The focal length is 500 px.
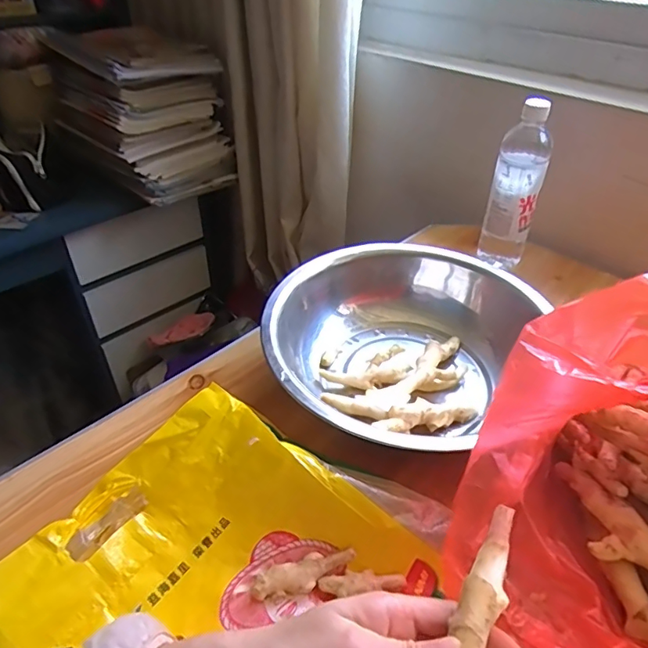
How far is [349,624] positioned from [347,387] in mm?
291

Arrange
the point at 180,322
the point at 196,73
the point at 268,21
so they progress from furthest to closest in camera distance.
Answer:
the point at 180,322
the point at 196,73
the point at 268,21

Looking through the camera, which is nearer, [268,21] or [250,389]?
[250,389]

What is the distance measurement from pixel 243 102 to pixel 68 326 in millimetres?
632

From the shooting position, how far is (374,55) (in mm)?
869

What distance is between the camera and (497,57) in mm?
813

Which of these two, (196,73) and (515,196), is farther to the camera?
(196,73)

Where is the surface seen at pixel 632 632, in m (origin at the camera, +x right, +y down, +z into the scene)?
(0.217, 0.217, 0.354)

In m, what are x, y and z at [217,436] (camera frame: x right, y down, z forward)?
(-0.089, 0.093, 0.419)

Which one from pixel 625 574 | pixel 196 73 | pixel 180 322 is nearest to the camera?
pixel 625 574

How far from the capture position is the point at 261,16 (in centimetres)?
84.0

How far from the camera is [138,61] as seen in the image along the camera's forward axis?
2.806 ft

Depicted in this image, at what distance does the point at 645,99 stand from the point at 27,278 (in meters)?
0.998

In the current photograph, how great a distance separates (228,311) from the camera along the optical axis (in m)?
1.251

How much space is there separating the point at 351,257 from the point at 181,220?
0.616 metres

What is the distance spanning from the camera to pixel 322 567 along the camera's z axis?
0.385 meters

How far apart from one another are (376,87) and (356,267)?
1.568ft

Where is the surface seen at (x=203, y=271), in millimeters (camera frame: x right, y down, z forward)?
(-286, -126, 1200)

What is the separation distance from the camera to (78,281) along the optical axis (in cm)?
98.7

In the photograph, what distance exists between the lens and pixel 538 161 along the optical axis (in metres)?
0.637

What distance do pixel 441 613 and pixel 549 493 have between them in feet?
0.672

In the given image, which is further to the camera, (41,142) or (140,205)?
(140,205)

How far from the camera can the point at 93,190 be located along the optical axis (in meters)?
0.949
